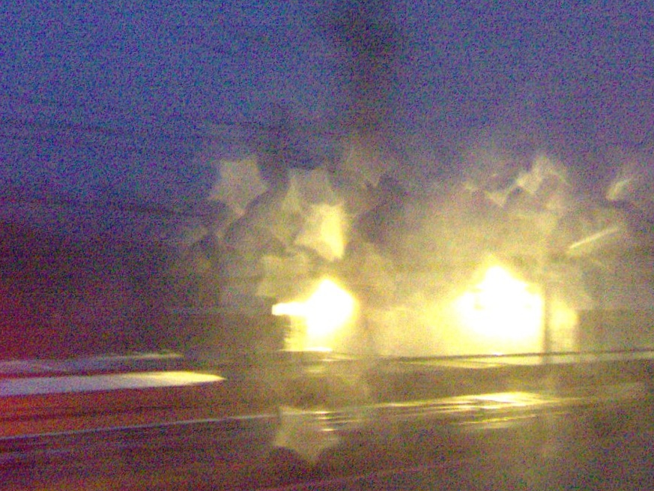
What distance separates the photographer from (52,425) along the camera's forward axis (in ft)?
18.2

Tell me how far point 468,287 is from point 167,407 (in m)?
50.6

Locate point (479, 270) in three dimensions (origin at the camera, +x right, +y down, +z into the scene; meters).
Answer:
(10.61, 1.75, 54.75)

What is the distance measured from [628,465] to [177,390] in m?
4.37

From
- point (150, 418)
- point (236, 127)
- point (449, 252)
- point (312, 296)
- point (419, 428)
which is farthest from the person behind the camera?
point (312, 296)

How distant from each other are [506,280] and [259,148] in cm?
4249

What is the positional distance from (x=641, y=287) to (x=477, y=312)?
449 inches

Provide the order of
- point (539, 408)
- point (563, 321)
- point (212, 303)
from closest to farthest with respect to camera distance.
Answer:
point (539, 408) < point (563, 321) < point (212, 303)

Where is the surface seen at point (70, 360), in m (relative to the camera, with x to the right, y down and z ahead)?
(-2.66, 1.14, 7.30)

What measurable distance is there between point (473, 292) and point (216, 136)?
1746 inches

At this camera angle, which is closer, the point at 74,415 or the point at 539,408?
the point at 74,415

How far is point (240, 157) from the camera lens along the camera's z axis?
1283cm

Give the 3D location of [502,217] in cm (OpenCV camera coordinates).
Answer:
(1178, -180, 5349)

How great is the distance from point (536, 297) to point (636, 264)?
669 cm

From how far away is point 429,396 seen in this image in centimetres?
817

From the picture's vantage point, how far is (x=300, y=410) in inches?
276

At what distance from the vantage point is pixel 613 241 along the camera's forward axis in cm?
4748

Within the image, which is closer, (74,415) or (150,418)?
(74,415)

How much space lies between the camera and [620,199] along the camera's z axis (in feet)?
155

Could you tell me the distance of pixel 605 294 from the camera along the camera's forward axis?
4786 cm

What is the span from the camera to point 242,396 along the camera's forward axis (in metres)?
6.67

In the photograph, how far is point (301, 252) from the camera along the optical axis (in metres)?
70.7

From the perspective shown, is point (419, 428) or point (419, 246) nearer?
point (419, 428)
